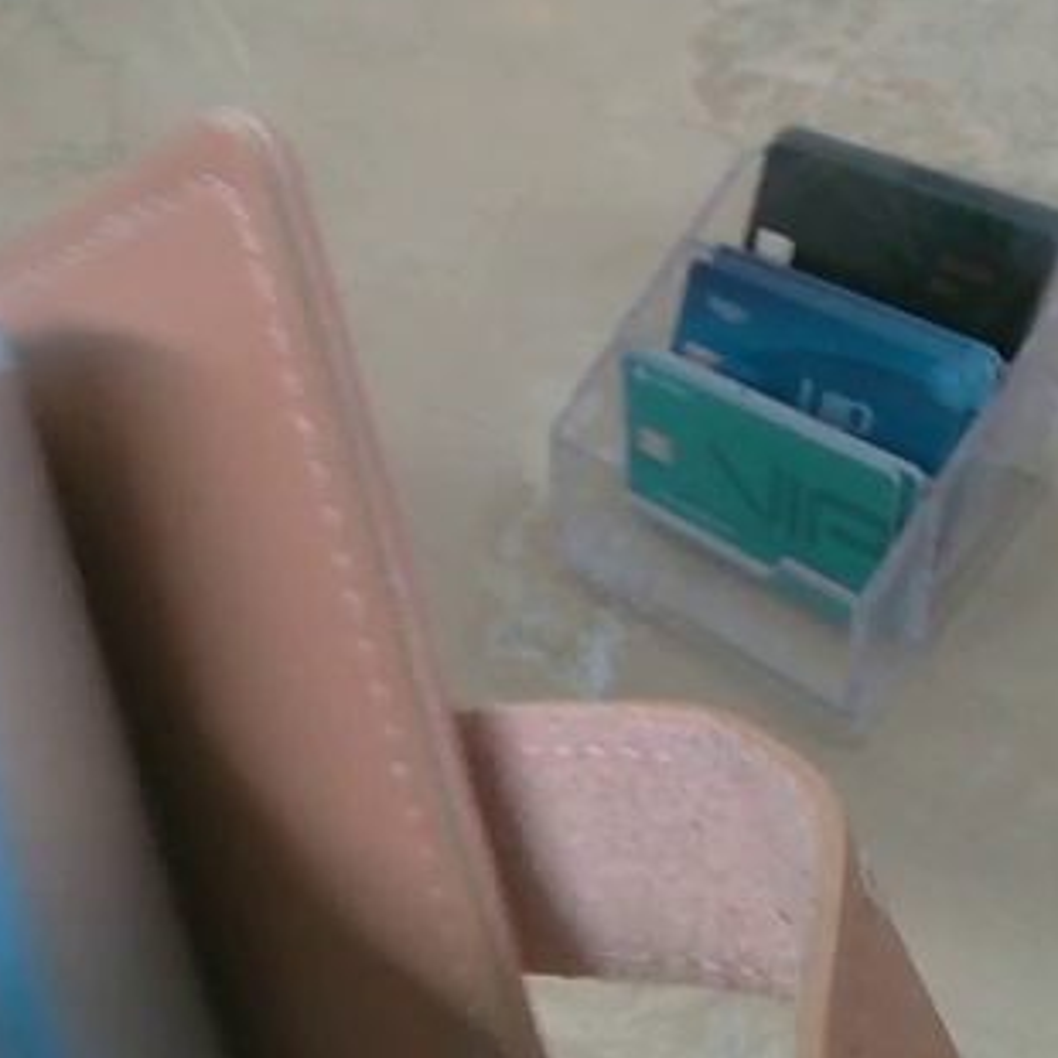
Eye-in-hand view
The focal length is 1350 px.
Prompt: Exceeds 3 inches in width: the blue card at (868, 366)? Yes or no?
Response: No.

Prompt: Width across the black credit card at (960, 254), please. Measure in inches.
Response: That'd be about 1.3 inches.

Prompt: If you stretched a string from the teal card at (793, 499) straight to the blue card at (868, 366), how long would it be in inches?
Response: About 1.5 inches, straight-line.

